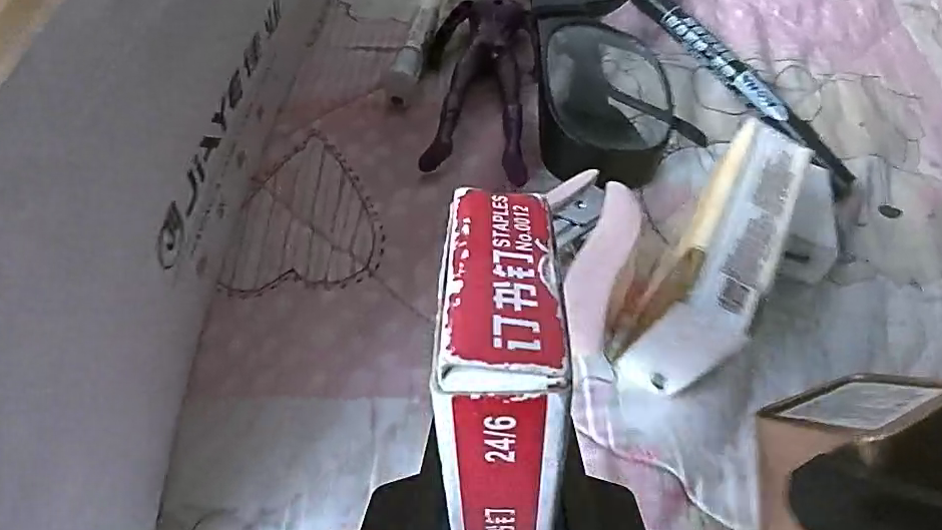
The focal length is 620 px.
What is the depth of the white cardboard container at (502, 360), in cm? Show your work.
Real size ≈ 1.4 cm
Opposite edges: (433, 402), (569, 402)
Apparent size = 569 - 433 = 136 px
Depth = focal length · real size / apparent size = 620 · 1.4 / 136 = 6.4 cm
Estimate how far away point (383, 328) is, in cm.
19.0
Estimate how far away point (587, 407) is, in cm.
18.4
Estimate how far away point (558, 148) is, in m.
0.219
